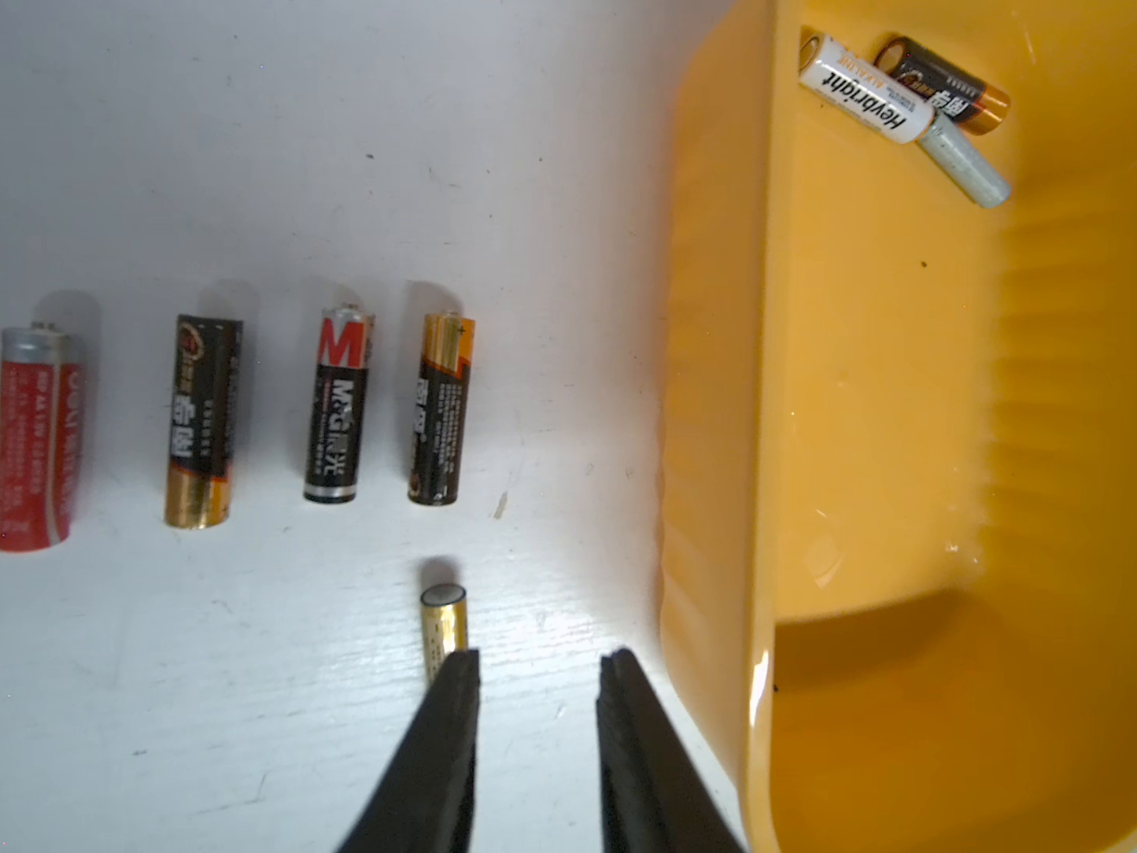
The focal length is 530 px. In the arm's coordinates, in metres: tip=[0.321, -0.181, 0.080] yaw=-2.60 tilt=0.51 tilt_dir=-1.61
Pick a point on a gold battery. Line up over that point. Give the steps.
Gold battery: pixel (443, 602)
Going straight down, the gripper lands at: (478, 538)
Gap right in the picture ≈ -0.012 m
Gap up in the picture ≈ -0.013 m
Picture right, in the arm's axes = (cos(yaw), sin(yaw)) = (cos(-2.60), sin(-2.60)) = (-0.857, -0.516)
Picture up, in the arm's axes = (-sin(yaw), cos(yaw)) = (0.516, -0.857)
Move = gap right × picture right + gap up × picture up = -0.012 × (-0.857, -0.516) + (-0.013) × (0.516, -0.857) = (0.004, 0.017) m
Target = tip + move = (0.321, -0.181) + (0.004, 0.017) = (0.325, -0.164) m
Length of the move = √(0.004² + 0.017²) = 0.017 m
Lined up before moving (within 0.02 m)? 0.017 < 0.02, so yes
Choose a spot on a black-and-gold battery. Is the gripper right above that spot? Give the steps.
Black-and-gold battery: pixel (207, 363)
Going straight down, the gripper lands at: (478, 538)
Gap right in the picture ≈ -0.067 m
Gap up in the picture ≈ 0.051 m
Picture right, in the arm's axes = (cos(yaw), sin(yaw)) = (cos(-2.60), sin(-2.60)) = (-0.857, -0.516)
Picture up, in the arm's axes = (-sin(yaw), cos(yaw)) = (0.516, -0.857)
Move = gap right × picture right + gap up × picture up = -0.067 × (-0.857, -0.516) + 0.051 × (0.516, -0.857) = (0.084, -0.009) m
Target = tip + move = (0.321, -0.181) + (0.084, -0.009) = (0.405, -0.190) m
Length of the move = √(0.084² + (-0.009)²) = 0.084 m
Lined up (within 0.02 m)? 0.084 ≥ 0.02, so no
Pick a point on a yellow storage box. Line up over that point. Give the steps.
Yellow storage box: pixel (957, 385)
Going straight down, the gripper lands at: (478, 538)
Gap right in the picture ≈ 0.183 m
Gap up in the picture ≈ 0.039 m
Picture right, in the arm's axes = (cos(yaw), sin(yaw)) = (cos(-2.60), sin(-2.60)) = (-0.857, -0.516)
Picture up, in the arm's axes = (-sin(yaw), cos(yaw)) = (0.516, -0.857)
Move = gap right × picture right + gap up × picture up = 0.183 × (-0.857, -0.516) + 0.039 × (0.516, -0.857) = (-0.137, -0.128) m
Target = tip + move = (0.321, -0.181) + (-0.137, -0.128) = (0.184, -0.309) m
Length of the move = √((-0.137)² + (-0.128)²) = 0.187 m
Lined up before moving (within 0.02 m)? 0.187 ≥ 0.02, so no
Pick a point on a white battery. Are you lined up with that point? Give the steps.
White battery: pixel (836, 74)
Going straight down, the gripper lands at: (478, 538)
Gap right in the picture ≈ 0.111 m
Gap up in the picture ≈ 0.135 m
Picture right, in the arm's axes = (cos(yaw), sin(yaw)) = (cos(-2.60), sin(-2.60)) = (-0.857, -0.516)
Picture up, in the arm's axes = (-sin(yaw), cos(yaw)) = (0.516, -0.857)
Move = gap right × picture right + gap up × picture up = 0.111 × (-0.857, -0.516) + 0.135 × (0.516, -0.857) = (-0.025, -0.173) m
Target = tip + move = (0.321, -0.181) + (-0.025, -0.173) = (0.296, -0.354) m
Length of the move = √((-0.025)² + (-0.173)²) = 0.175 m
Lined up (within 0.02 m)? 0.175 ≥ 0.02, so no
